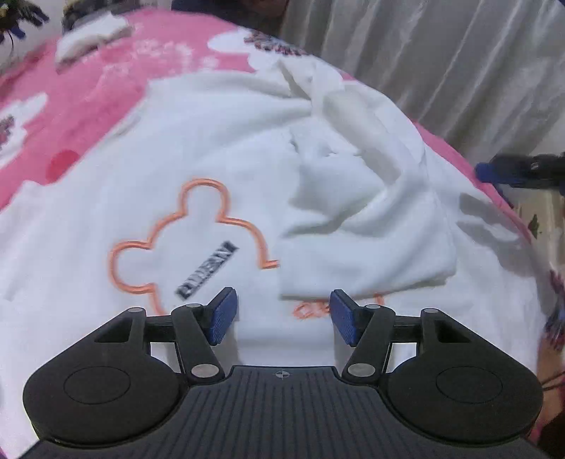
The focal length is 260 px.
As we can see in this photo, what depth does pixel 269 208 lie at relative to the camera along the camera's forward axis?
0.612ft

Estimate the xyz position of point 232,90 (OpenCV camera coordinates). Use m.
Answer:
(-0.052, -0.145, 0.241)

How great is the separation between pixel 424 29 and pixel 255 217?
105.8 centimetres

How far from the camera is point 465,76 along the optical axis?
687mm

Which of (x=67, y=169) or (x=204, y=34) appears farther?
(x=204, y=34)

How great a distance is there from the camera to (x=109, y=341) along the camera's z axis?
2.67 inches

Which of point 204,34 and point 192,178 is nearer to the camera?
point 192,178

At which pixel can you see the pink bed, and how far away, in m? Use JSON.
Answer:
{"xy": [88, 95], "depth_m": 0.246}

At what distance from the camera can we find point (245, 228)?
0.178 metres

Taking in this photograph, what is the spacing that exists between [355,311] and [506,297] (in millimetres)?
200

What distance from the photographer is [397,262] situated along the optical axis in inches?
6.59

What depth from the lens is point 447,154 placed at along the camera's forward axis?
0.284 meters

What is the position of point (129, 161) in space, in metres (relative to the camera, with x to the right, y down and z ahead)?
(-0.127, -0.059, 0.188)

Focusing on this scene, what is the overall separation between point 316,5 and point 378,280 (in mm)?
1377

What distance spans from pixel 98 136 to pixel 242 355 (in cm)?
25.3

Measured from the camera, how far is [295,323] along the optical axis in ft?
0.503

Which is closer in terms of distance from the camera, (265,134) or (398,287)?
(398,287)

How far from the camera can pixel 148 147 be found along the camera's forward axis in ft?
0.646
